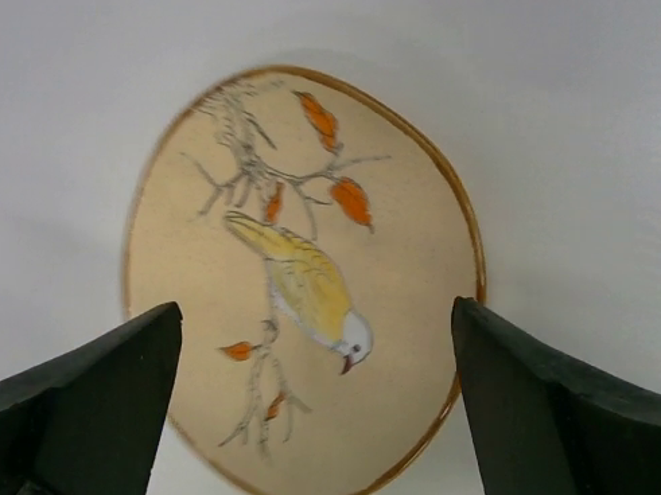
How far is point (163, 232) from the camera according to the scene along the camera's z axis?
28.5cm

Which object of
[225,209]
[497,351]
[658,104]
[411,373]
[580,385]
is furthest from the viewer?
[225,209]

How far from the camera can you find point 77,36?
339 millimetres

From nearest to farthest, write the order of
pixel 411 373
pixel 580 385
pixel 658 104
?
pixel 580 385, pixel 658 104, pixel 411 373

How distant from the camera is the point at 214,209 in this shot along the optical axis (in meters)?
0.268

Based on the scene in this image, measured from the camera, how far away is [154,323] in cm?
13.0

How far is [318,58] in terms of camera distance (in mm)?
245

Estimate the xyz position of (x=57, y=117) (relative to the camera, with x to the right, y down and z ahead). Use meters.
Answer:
(-0.182, -0.086, 0.352)

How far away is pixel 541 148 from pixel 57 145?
1.001 feet

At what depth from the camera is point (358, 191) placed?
22.4 centimetres

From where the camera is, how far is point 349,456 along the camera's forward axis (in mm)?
228

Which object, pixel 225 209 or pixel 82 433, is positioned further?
pixel 225 209

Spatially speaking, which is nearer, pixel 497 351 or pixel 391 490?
pixel 497 351

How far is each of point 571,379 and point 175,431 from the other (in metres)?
0.255

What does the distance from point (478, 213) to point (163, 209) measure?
166mm

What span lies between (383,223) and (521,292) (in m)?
0.060

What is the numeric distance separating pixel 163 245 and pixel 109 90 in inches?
4.39

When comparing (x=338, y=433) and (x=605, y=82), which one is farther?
(x=338, y=433)

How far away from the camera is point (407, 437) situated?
0.214 meters

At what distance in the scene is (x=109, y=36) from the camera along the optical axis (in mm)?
323

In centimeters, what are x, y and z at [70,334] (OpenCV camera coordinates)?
(-17.1, 5.7, 34.9)

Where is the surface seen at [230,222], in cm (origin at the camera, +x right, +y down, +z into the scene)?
(-4.9, -1.2, 26.4)

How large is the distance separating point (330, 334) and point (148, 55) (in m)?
0.194
